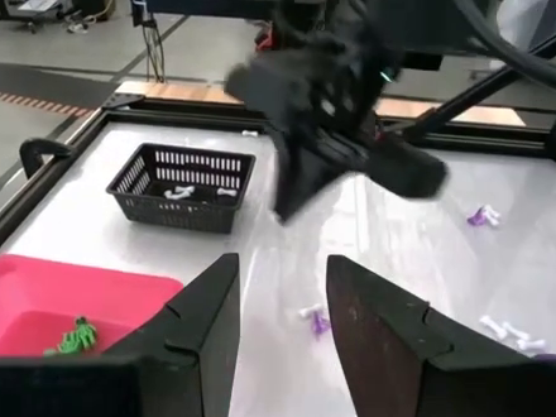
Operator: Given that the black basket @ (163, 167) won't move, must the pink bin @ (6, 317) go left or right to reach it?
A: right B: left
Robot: A: right
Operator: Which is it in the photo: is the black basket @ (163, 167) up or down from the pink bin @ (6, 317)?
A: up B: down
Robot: A: up
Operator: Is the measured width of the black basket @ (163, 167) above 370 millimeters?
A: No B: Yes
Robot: A: No
